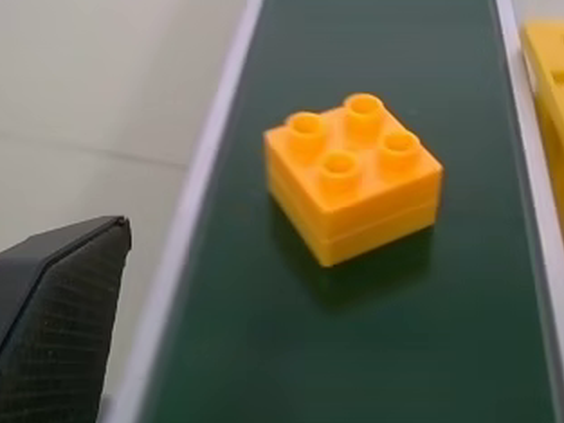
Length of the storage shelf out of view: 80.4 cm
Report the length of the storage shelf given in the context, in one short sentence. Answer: The storage shelf is 80.4 cm long.
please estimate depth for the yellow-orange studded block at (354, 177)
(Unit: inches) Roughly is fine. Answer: About 6 in.
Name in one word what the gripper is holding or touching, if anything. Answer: Nothing
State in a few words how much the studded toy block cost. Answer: Can't tell from the photo.
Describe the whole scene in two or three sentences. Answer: A yellow-orange toy block with four round studs on top rests on a dark green, slightly reflective surface bordered by pale edges. A dark gripper part shows at the lower left, with a light tiled floor beyond it. Part of a yellow object is visible at the right edge.
